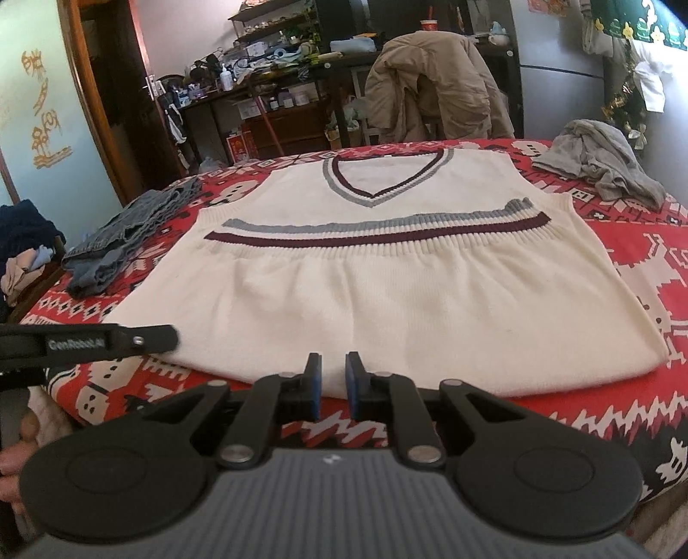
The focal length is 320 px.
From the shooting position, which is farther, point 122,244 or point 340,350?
point 122,244

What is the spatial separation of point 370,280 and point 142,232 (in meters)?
0.37

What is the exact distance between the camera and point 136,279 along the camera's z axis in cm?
33.0

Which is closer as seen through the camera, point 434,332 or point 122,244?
point 434,332

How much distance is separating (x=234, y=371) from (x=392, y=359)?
9.6 cm

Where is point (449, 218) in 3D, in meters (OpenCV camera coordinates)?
(0.106, -0.058, 0.269)

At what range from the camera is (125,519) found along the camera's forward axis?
0.03m

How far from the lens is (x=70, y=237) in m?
1.26

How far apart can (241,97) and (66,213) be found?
1.29 metres

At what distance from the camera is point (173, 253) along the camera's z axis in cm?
33.1

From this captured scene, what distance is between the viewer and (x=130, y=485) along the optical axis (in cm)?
3.9

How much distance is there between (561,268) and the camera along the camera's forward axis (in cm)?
18.7

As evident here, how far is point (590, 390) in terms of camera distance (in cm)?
12.2

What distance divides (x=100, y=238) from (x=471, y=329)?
1.666 ft

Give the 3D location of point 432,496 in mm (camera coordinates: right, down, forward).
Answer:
(17, 35, 42)

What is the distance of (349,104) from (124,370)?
6.164 feet

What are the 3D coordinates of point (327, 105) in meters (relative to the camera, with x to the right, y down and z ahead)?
(-0.024, -1.053, 1.693)

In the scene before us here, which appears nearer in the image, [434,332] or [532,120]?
[434,332]

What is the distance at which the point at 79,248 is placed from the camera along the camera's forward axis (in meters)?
0.41

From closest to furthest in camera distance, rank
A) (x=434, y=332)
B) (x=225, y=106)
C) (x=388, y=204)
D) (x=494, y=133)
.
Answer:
(x=434, y=332) → (x=388, y=204) → (x=494, y=133) → (x=225, y=106)

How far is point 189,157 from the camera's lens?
206.1 centimetres

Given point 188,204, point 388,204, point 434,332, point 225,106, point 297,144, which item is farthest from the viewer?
point 225,106
